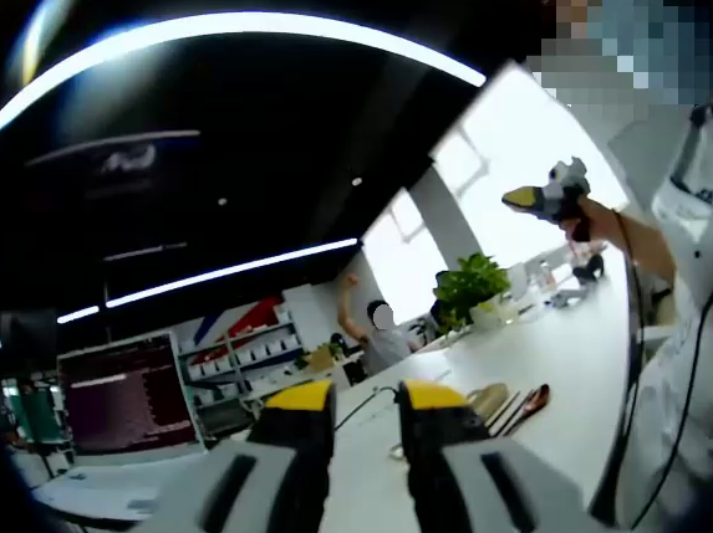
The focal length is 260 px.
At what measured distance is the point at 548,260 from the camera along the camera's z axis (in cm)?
218.1

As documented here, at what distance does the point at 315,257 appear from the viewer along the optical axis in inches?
196.45

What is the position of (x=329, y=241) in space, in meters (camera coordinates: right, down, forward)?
(-0.474, -0.430, 4.471)

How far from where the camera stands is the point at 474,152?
2612 millimetres

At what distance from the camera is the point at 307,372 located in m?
3.178

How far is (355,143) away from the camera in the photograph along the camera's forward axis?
2777 mm

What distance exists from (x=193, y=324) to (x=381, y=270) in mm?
3933

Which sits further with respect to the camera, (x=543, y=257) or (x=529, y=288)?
(x=543, y=257)

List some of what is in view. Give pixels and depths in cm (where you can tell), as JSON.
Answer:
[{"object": "cable", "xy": [360, 405]}, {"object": "white table", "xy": [574, 370], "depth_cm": 30.4}, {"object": "potted plant", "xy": [470, 283], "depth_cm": 112.8}]

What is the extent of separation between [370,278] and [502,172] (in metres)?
2.993

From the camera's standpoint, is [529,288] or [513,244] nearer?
[529,288]

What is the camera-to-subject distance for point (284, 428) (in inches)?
3.05

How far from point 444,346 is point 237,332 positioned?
4.528m

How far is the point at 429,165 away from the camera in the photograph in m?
3.215

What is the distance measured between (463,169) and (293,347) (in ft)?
13.877

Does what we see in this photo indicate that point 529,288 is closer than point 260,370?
Yes

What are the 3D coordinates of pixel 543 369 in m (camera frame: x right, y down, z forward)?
(0.370, 0.206, 0.390)

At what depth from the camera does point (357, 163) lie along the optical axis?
10.218ft
